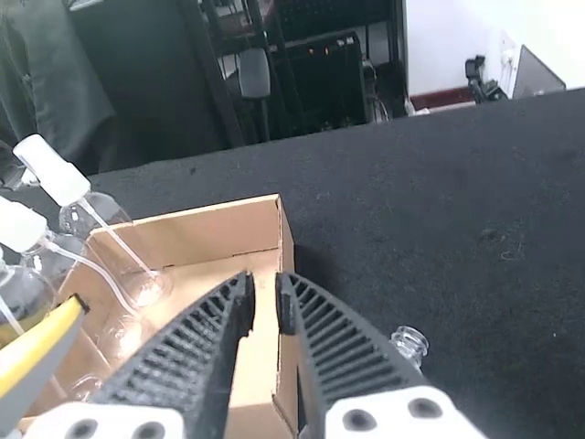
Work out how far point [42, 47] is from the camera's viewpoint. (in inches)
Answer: roughly 19.0 in
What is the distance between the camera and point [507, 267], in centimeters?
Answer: roughly 25.7 cm
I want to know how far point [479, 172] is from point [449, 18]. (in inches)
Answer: roughly 35.6 in
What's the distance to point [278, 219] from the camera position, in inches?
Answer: roughly 11.8 in
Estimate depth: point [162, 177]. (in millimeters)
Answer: roughly 425 mm
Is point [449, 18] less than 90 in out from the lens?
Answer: yes
